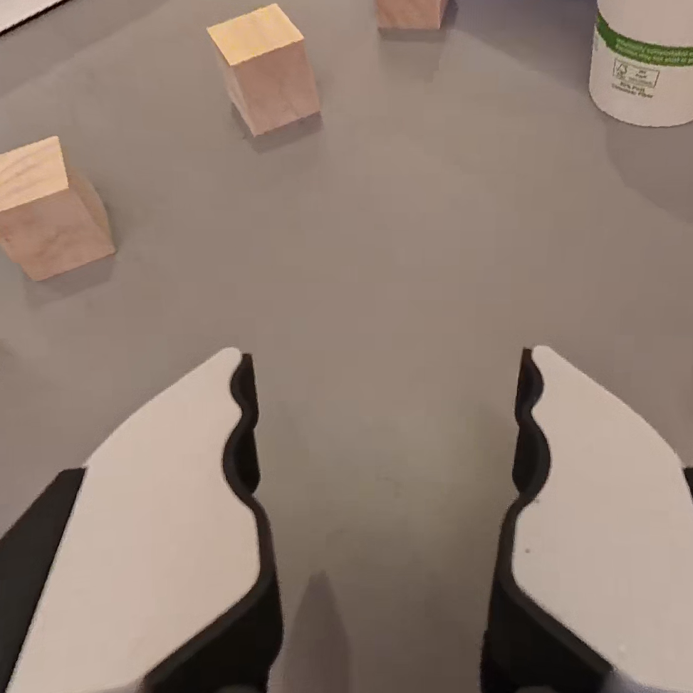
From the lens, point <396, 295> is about 9.5 in away.
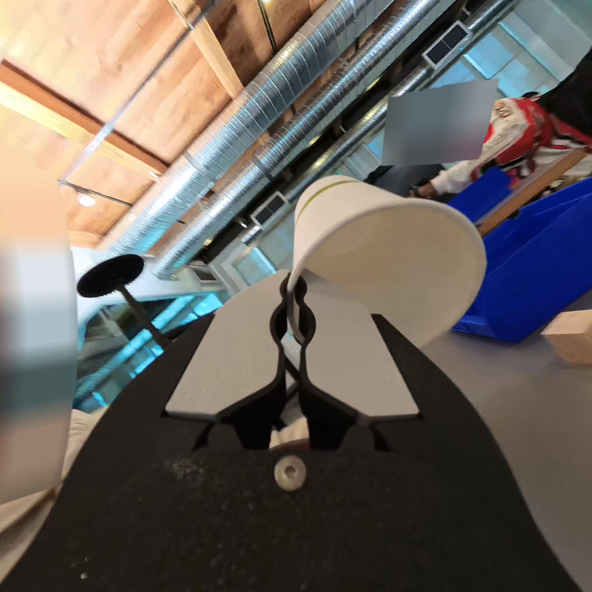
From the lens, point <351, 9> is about 95.9 in away.
